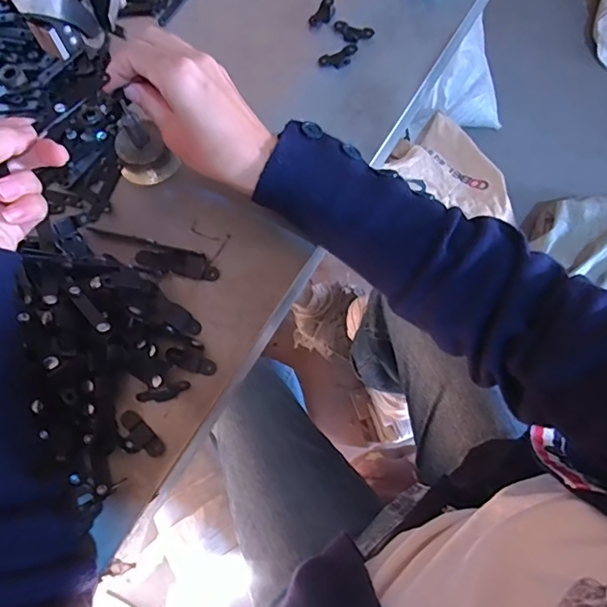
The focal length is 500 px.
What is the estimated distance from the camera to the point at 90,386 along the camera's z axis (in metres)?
0.301

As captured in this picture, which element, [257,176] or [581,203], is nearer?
[257,176]

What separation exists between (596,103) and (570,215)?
0.546 metres

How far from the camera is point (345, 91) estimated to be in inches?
16.09

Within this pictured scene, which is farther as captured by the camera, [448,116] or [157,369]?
[448,116]

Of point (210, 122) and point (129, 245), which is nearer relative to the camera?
point (210, 122)

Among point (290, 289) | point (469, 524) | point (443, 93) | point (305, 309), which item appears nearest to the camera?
point (469, 524)

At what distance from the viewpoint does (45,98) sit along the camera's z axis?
39.9cm

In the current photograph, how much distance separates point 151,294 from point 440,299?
7.41 inches

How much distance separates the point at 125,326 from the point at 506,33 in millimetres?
1701

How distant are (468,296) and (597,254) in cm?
106.3

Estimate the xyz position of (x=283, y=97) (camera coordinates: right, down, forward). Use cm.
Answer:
(-1.6, -16.7, 40.8)

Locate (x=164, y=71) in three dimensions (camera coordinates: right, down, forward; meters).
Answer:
(-0.081, -0.135, 0.293)

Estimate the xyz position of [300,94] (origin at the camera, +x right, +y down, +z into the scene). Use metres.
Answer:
(-0.002, -0.170, 0.409)

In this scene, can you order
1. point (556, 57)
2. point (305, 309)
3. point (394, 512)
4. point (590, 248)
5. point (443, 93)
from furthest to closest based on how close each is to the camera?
point (556, 57) → point (443, 93) → point (590, 248) → point (305, 309) → point (394, 512)

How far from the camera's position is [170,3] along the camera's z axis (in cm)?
44.3

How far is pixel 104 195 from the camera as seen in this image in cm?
38.0

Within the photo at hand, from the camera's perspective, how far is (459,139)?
128.9cm

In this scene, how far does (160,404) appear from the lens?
323mm

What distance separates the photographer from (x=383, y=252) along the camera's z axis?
32.4 cm

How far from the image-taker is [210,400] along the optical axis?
32.4cm

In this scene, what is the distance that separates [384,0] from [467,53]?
100.4 centimetres

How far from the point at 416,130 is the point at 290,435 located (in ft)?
3.376
